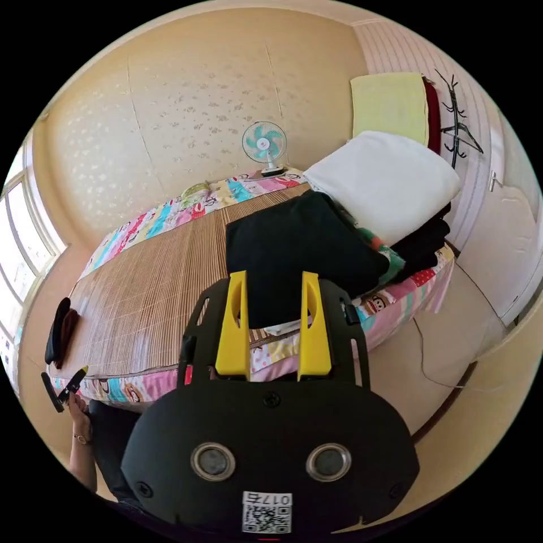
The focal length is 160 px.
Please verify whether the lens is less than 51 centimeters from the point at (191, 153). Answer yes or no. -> no
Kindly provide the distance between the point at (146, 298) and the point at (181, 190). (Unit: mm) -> 1285 millimeters
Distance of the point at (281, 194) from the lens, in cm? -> 81.9 centimeters
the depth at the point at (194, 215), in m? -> 0.895 meters
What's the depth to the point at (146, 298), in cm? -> 47.8 centimeters
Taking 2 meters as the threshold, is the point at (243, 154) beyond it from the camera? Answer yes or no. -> no
